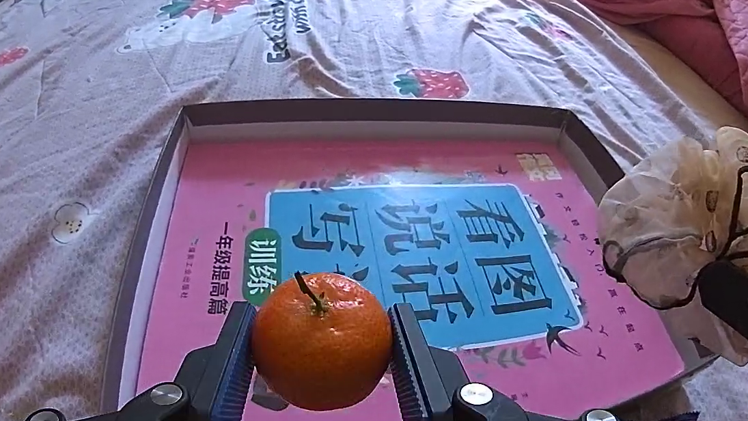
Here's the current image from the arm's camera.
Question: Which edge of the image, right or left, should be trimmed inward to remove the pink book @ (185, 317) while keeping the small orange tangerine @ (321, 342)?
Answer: left

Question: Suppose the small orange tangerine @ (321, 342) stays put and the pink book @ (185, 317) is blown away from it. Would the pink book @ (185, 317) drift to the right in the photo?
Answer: no

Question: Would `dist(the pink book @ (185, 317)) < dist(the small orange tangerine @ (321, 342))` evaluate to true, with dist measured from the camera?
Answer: no

